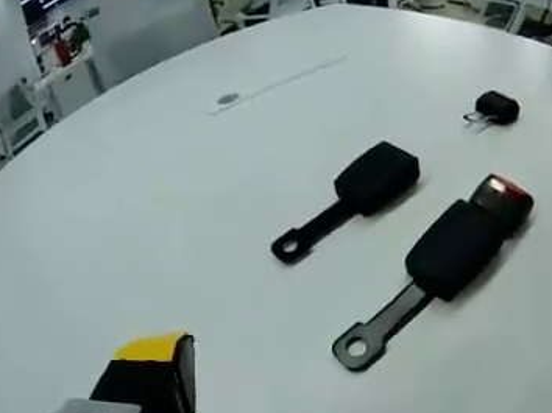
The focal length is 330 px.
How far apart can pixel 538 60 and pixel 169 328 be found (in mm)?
724

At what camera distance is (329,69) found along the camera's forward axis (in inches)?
21.10

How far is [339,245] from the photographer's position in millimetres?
271

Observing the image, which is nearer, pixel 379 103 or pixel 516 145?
pixel 516 145

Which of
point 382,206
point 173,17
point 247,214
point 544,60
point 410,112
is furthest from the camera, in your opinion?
point 173,17

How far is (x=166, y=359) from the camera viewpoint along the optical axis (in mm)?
92

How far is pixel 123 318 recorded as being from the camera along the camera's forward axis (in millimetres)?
274

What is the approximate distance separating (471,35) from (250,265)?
0.69 m

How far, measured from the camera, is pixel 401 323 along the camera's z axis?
0.20 m

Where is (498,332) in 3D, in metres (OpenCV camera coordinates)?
(0.144, 0.092, 0.176)

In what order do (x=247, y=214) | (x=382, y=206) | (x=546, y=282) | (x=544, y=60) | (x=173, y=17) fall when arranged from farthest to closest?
(x=173, y=17) → (x=544, y=60) → (x=247, y=214) → (x=382, y=206) → (x=546, y=282)

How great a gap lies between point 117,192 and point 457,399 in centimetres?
44.2

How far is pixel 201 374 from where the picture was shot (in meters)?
0.22

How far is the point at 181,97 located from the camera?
604mm

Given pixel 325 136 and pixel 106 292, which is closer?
pixel 106 292

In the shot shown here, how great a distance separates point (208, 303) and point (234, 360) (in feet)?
0.19

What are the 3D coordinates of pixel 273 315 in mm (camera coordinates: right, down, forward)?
(-5, 82, 242)

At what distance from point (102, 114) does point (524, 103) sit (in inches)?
32.98

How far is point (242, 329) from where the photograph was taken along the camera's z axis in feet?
0.79

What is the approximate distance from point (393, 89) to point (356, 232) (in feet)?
0.90

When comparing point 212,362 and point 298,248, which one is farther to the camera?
point 298,248

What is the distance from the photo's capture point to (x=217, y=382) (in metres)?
0.21

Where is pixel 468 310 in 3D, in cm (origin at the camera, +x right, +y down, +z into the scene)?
(13.0, 7.8, 19.6)
